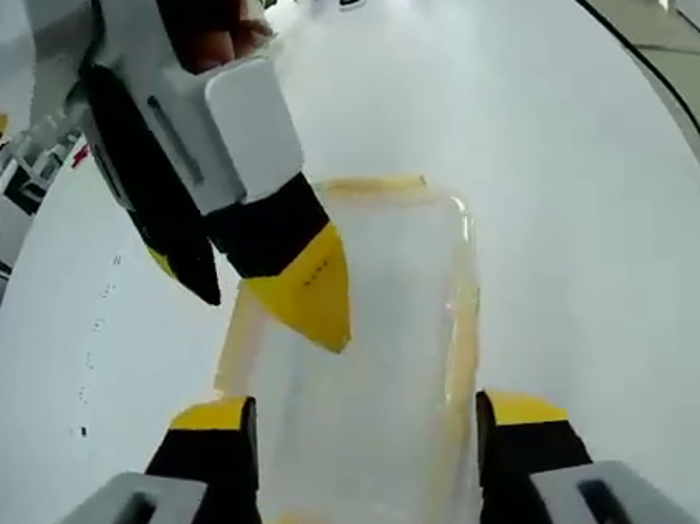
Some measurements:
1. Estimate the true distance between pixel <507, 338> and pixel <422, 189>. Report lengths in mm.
127
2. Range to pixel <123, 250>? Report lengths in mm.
362
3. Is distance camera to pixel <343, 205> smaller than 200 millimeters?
no
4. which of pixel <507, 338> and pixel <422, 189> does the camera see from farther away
pixel <422, 189>
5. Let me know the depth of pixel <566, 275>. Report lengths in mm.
190
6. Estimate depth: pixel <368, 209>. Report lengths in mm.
264
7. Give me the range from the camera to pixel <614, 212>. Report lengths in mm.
193
